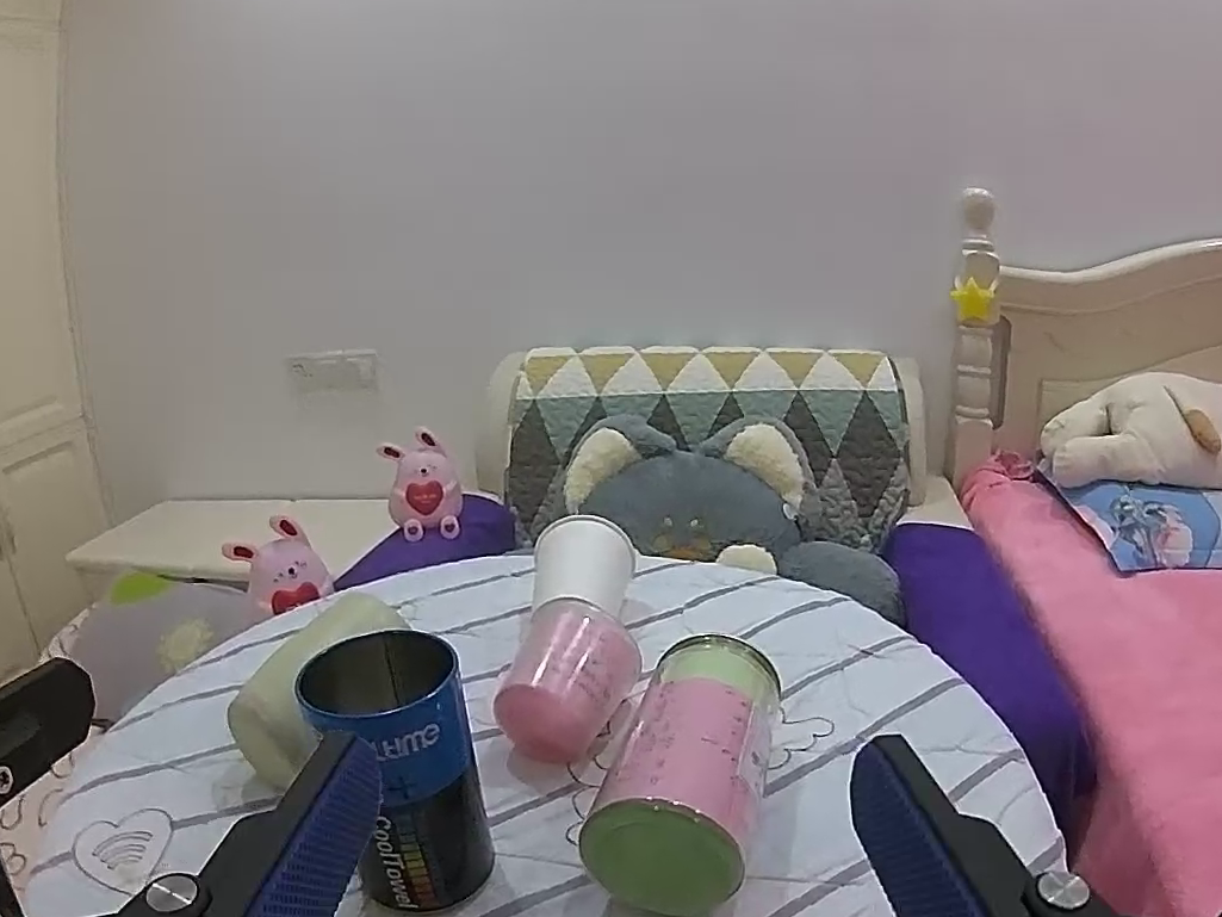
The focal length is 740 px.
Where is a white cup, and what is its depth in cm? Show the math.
Pixel: (588, 562)
Endpoints: (537, 561), (633, 569)
Apparent size = √((633 − 537)² + (569 − 561)²) = 96 px
True size ≈ 6.5 cm
Depth = focal length × true size ÷ apparent size = 740 × 6.5 ÷ 96 = 50.1 cm
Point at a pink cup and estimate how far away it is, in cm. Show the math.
Pixel: (575, 670)
Endpoints: (529, 757), (602, 612)
Apparent size = √((602 − 529)² + (757 − 612)²) = 162 px
True size ≈ 8.7 cm
Depth = focal length × true size ÷ apparent size = 740 × 8.7 ÷ 162 = 39.7 cm
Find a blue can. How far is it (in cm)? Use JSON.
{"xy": [416, 713], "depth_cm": 24.9}
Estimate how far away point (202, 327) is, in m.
1.50
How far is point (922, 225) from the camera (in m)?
1.10
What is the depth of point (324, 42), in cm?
116.4
